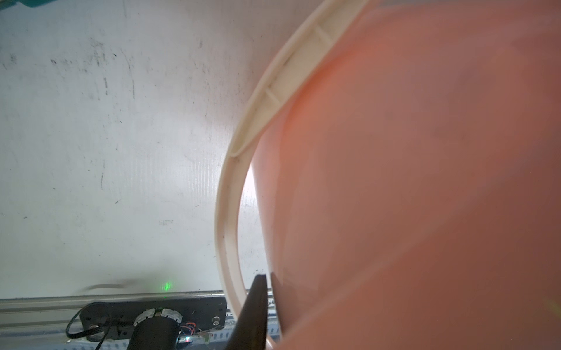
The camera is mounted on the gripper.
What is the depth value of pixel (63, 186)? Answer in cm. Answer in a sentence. The range from the camera to pixel (63, 186) is 20.7 cm.
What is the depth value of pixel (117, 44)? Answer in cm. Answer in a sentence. The range from the camera to pixel (117, 44) is 16.7 cm.
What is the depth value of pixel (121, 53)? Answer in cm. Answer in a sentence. The range from the camera to pixel (121, 53) is 17.0 cm.
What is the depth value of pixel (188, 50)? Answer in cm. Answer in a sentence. The range from the camera to pixel (188, 50) is 17.8 cm.
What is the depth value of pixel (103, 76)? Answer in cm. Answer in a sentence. The range from the camera to pixel (103, 76) is 17.5 cm.
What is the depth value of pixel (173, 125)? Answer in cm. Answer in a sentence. The range from the camera to pixel (173, 125) is 20.3 cm.
